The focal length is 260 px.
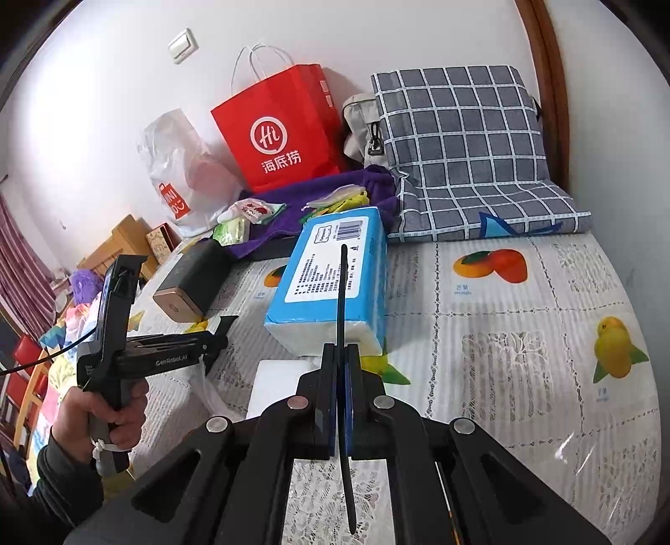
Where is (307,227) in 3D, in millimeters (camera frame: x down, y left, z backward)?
(-66, 37, -292)

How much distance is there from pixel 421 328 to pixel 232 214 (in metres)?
0.41

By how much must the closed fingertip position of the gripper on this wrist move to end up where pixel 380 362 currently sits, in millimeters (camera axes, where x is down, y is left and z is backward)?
(28, -32, -79)

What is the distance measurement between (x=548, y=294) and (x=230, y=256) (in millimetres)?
434

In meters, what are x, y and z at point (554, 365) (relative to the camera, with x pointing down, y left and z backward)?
(0.064, -0.170, -0.145)

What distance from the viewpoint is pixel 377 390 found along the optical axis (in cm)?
8.7

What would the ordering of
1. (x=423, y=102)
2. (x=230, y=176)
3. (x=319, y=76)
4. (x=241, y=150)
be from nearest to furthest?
(x=423, y=102)
(x=319, y=76)
(x=241, y=150)
(x=230, y=176)

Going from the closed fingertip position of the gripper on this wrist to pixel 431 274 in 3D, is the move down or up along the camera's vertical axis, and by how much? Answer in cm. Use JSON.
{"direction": "up", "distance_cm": 4.7}

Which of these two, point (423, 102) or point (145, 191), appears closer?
point (423, 102)

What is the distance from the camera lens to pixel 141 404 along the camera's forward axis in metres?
0.18

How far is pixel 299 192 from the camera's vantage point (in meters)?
0.51

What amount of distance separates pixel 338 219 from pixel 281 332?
0.462 ft

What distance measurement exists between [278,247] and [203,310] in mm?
145

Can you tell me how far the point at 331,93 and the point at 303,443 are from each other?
0.61 m

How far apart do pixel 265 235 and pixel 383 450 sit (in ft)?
1.43

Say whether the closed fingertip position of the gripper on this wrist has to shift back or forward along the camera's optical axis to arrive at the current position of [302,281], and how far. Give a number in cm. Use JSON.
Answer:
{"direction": "forward", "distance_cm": 9.5}

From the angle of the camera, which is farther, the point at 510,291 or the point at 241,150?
the point at 241,150

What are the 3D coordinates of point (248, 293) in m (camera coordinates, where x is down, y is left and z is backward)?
(0.012, 0.127, -0.342)

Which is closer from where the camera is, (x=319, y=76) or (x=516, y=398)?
(x=516, y=398)

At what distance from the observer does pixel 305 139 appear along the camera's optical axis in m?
0.44

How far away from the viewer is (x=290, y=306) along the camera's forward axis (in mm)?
208

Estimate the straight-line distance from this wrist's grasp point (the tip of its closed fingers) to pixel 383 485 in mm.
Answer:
103

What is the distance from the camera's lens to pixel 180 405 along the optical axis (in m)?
0.23

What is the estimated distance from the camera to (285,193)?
517 millimetres

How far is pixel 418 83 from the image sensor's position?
0.30 meters

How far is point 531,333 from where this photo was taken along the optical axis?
0.567ft

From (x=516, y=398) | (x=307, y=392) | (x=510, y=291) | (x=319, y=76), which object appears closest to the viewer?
(x=307, y=392)
